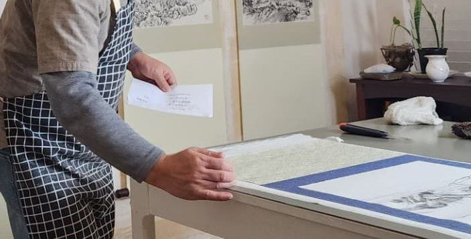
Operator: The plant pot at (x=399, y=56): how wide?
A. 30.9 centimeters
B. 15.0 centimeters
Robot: B
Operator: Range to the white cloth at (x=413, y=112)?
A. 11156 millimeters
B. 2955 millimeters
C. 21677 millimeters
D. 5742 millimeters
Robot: B
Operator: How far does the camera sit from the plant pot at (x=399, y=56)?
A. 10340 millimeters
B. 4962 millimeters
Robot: B
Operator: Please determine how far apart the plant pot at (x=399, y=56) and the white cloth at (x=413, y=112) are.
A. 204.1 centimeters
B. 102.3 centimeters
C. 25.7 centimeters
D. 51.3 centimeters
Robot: A
